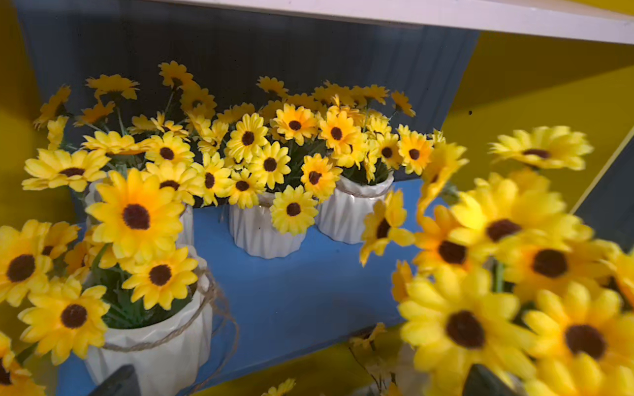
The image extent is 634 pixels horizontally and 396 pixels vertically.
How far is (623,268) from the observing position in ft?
0.399

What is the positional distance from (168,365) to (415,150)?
0.263 metres

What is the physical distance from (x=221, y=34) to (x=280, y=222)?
0.354 metres

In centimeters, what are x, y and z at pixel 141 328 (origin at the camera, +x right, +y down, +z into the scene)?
(-10.8, 7.4, 19.7)

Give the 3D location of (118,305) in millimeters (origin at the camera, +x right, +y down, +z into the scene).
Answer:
(-121, 61, 195)

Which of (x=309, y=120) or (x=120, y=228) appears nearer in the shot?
(x=120, y=228)

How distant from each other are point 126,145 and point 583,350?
0.221 meters

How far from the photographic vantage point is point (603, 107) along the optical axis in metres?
0.337

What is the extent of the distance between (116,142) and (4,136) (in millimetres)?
79

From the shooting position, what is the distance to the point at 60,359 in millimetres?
141

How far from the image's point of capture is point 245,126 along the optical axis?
25.8 cm

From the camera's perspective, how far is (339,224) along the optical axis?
39.1cm

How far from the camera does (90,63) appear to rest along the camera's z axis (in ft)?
1.358

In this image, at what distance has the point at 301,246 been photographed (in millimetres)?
386

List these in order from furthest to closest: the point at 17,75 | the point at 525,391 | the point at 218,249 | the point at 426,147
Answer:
the point at 218,249, the point at 426,147, the point at 17,75, the point at 525,391

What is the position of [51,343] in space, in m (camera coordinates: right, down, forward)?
(-0.119, 0.061, 0.142)

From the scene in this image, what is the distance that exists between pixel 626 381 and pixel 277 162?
0.219 m

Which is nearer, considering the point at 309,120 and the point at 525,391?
the point at 525,391

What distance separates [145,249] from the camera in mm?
133

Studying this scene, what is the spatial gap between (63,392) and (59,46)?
371mm

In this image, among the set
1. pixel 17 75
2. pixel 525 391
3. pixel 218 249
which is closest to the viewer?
pixel 525 391

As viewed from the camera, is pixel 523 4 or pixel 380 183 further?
pixel 380 183

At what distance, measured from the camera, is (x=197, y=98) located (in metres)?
0.363
